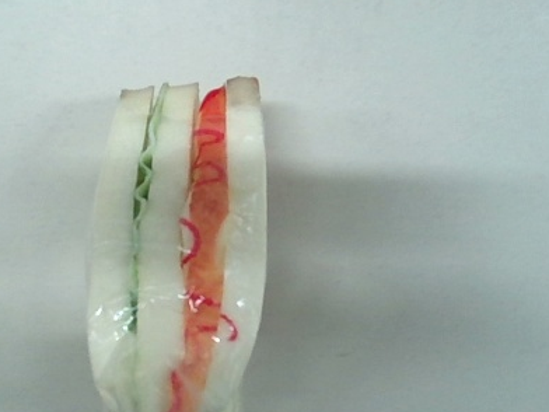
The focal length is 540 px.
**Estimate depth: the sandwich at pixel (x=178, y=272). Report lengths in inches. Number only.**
5.6

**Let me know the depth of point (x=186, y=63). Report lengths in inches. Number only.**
8.6

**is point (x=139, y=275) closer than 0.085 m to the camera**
Nope

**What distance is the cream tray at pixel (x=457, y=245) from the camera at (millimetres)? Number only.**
250

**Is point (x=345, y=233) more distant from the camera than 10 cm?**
Yep

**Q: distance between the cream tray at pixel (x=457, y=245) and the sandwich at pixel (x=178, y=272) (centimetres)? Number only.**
15.2

